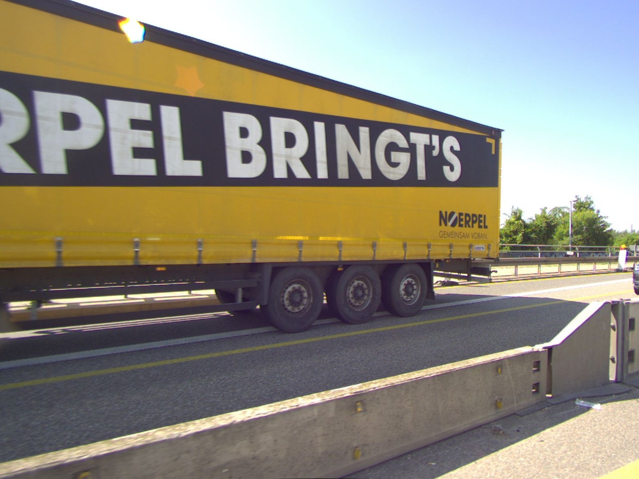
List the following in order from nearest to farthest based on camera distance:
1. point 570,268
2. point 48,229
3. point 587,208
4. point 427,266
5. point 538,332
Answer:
point 48,229
point 538,332
point 427,266
point 570,268
point 587,208

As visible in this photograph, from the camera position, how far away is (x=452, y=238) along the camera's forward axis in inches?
333

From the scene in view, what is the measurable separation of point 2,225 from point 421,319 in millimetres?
6281

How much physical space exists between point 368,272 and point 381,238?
2.06 meters

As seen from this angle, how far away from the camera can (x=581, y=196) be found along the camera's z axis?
109ft

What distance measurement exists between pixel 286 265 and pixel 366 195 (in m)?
1.87

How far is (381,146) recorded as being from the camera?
7.17m

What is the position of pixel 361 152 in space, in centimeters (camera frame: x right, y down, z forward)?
(74, -147, 688)

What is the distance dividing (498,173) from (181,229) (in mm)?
7398

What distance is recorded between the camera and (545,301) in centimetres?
972

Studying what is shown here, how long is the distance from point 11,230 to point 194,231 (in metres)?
1.91

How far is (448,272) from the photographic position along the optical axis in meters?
8.44

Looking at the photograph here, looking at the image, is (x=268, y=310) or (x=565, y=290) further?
(x=565, y=290)

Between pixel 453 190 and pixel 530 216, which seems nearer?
pixel 453 190

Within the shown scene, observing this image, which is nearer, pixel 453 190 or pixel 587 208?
pixel 453 190

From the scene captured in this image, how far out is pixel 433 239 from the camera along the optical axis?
26.3 ft

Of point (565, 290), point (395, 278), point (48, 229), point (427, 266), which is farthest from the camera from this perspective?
point (565, 290)

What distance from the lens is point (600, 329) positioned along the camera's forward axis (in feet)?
13.8

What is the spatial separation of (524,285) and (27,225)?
13.4 meters

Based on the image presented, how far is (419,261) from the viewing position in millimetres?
8193

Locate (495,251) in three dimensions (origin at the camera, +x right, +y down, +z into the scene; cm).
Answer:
(423, 27, 941)

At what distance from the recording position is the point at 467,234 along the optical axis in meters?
8.67

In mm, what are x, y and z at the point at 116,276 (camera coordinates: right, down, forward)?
(-2632, 453, 5118)
